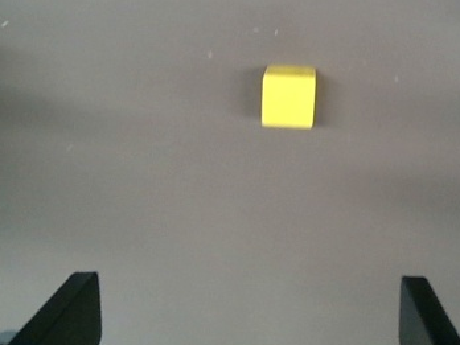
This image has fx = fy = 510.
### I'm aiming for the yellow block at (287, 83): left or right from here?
right

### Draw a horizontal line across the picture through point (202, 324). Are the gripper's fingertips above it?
yes

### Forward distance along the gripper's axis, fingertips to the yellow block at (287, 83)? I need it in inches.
12.8 in

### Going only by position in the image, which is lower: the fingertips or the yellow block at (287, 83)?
the fingertips

